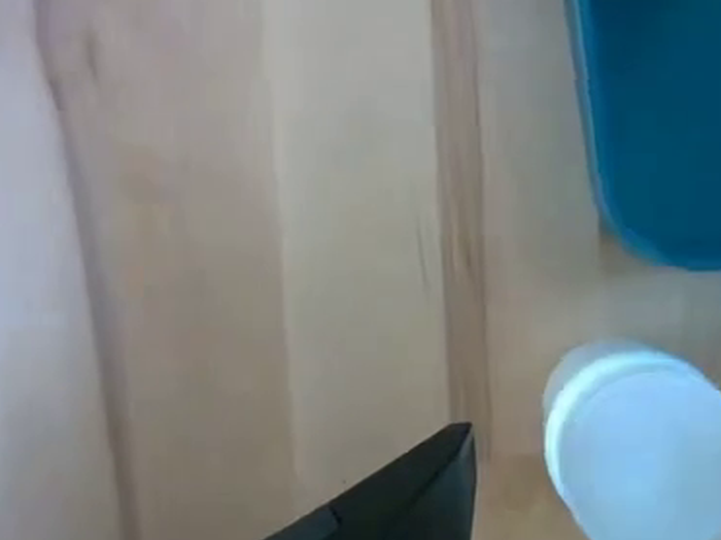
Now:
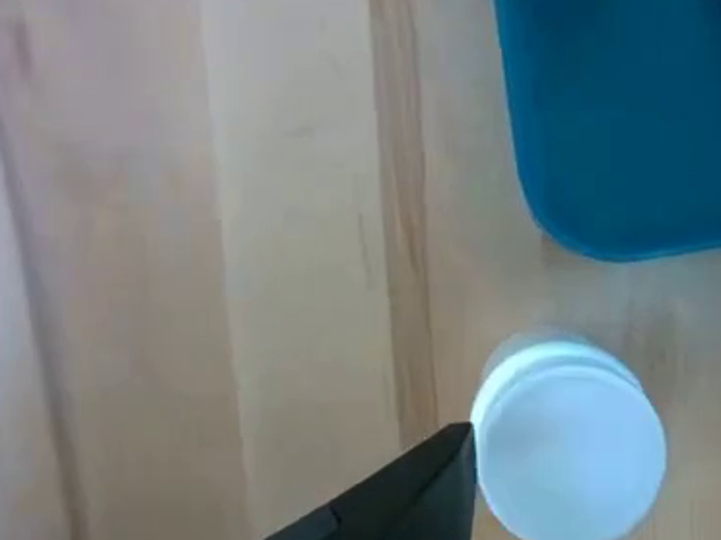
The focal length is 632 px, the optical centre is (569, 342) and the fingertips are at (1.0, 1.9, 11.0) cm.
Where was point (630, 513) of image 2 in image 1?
[714, 526]
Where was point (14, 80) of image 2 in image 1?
[83, 85]
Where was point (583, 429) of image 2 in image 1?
[666, 440]
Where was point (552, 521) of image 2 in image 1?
[637, 532]
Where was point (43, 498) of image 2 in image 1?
[99, 500]
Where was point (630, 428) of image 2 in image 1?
[713, 440]
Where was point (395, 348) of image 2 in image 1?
[450, 355]
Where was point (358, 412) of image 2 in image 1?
[413, 421]
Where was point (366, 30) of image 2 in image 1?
[427, 34]
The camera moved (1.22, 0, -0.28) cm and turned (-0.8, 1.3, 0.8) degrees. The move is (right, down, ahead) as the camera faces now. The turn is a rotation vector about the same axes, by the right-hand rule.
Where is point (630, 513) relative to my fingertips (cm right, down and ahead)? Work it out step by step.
In image 1: (714, 526)
Lens distortion: small
With the camera's turn undone = (714, 526) rotated by (0.8, -1.3, -0.8) degrees = (701, 514)
Disparity in x = 701 - 630 = 71 px
Pixels from centre = 701 - 569 = 132 px
Depth = (focal length × move right - pixels from centre × move ahead) / disparity = (632 × 1.22 - 132 × (-0.28)) / 71 = (771.04 - (-36.96)) / 71 = 808 / 71 = 11.4 cm
Right of the camera = (x - centre x) × depth / focal length = (630 - 569) × 11.4 / 632 = 1.1 cm
Down from the camera = (y - centre y) × depth / focal length = (513 - 342) × 11.4 / 632 = 3.1 cm
Offset = (right, down, depth) - fingertips = (1.1, 3.1, 11.4) - (1.0, 1.9, 11.0) = (0.1, 1.2, 0.4) cm
If I closed now, would that point be between the fingertips? maybe
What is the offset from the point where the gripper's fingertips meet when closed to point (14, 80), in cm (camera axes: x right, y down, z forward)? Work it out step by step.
In image 1: (83, 85)
Lens distortion: small
With the camera's turn undone = (83, 85) rotated by (0.8, -1.3, -0.8) degrees = (53, 77)
Disparity in x = 53 - 14 = 39 px
Pixels from centre = 53 - 569 = -516 px
Depth = (focal length × move right - pixels from centre × move ahead) / disparity = (632 × 1.22 - (-516) × (-0.28)) / 39 = (771.04 - 144.48) / 39 = 626.56 / 39 = 16.1 cm
Right of the camera ≈ -14.3 cm
Down from the camera ≈ -6.8 cm
Offset = (right, down, depth) - fingertips = (-14.3, -6.8, 16.1) - (1.0, 1.9, 11.0) = (-15.3, -8.7, 5.1) cm
If I closed now, would that point be between the fingertips? no
